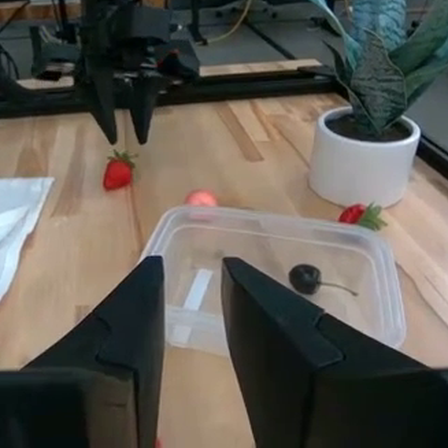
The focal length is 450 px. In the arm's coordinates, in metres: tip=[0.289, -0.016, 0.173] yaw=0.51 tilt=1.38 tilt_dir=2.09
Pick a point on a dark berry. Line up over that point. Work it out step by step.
Dark berry: pixel (307, 280)
Going straight down, the gripper lands: below the picture
Error right in the picture ≈ 0.096 m
Error up in the picture ≈ 0.179 m
Picture right, in the arm's axes = (cos(yaw), sin(yaw)) = (cos(0.51), sin(0.51)) = (0.873, 0.488)
Picture up, in the arm's axes = (-sin(yaw), cos(yaw)) = (-0.488, 0.873)
Move = error right · picture right + error up · picture up = 0.096 · (0.873, 0.488) + 0.179 · (-0.488, 0.873) = (-0.004, 0.203) m
Target = tip + move = (0.289, -0.016) + (-0.004, 0.203) = (0.285, 0.187) m
Length of the move = √((-0.004)² + 0.203²) = 0.203 m
Already lined up (within 0.02 m)? 0.203 ≥ 0.02, so no
